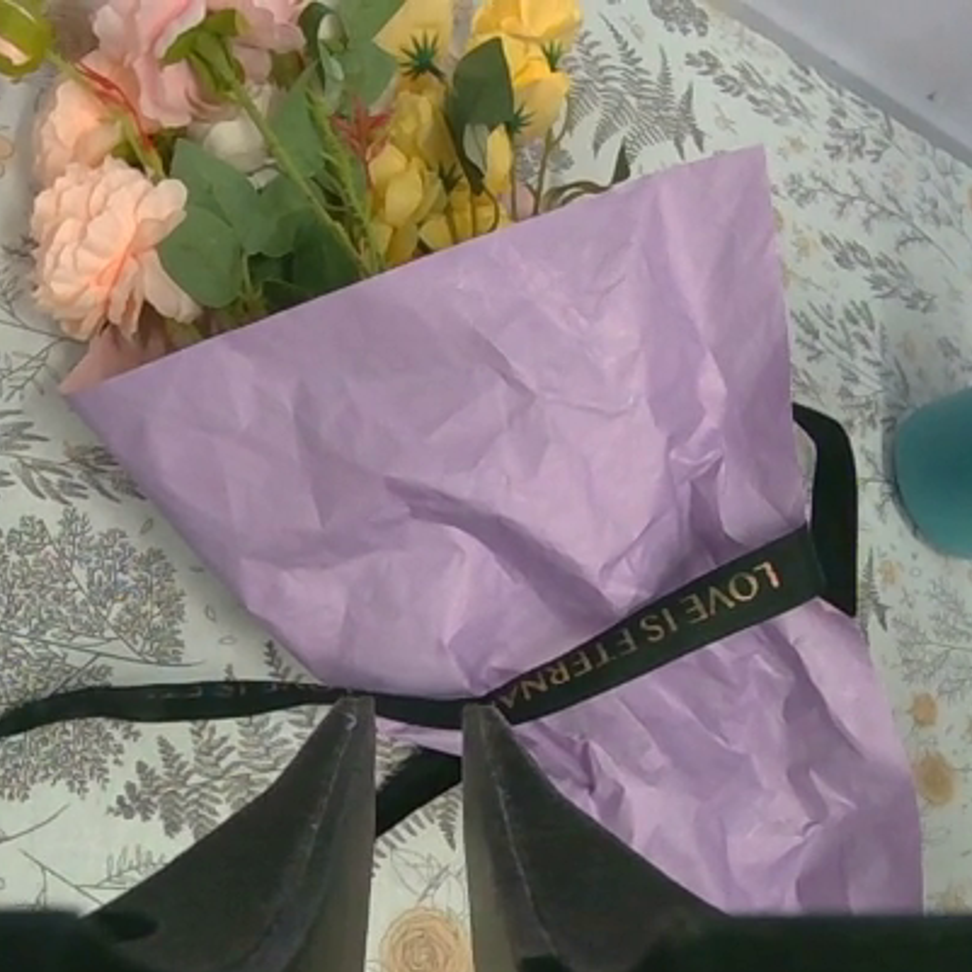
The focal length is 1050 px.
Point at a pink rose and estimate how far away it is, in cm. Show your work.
Location: (110, 212)
Endpoints: (102, 164), (119, 328)
Apparent size = sqrt((119 - 102)^2 + (328 - 164)^2) = 165 px
Real size ≈ 5.6 cm
Distance = focal length * real size / apparent size = 1050 * 5.6 / 165 = 35.6 cm
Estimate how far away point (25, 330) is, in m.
0.398
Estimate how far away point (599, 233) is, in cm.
33.6
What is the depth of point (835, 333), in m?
0.630
